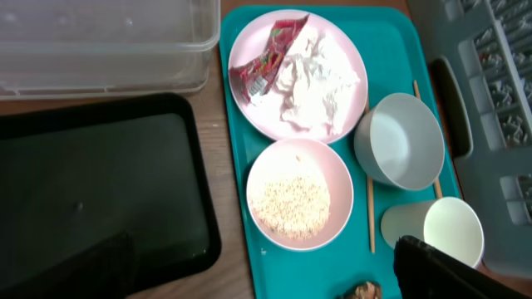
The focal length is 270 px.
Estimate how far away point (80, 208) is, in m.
0.28
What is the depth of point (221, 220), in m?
0.31
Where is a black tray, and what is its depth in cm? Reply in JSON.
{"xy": [104, 177], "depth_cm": 29.0}
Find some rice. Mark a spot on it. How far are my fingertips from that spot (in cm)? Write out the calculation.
Where the fingertips would meet: at (264, 246), depth ≈ 9.5 cm
Rice: at (291, 200), depth ≈ 31.5 cm
Ahead = object depth - fingertip depth = 31.5 - 9.5 = 22.0 cm
Right of the fingertips ≈ 2.9 cm
Down from the fingertips ≈ 2.5 cm
Straight-line distance = sqrt(ahead^2 + right^2 + down^2) = sqrt(22.0^2 + 2.9^2 + 2.5^2) = 22.3 cm
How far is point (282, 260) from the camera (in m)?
0.32
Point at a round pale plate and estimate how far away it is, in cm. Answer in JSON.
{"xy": [263, 115], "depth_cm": 33.6}
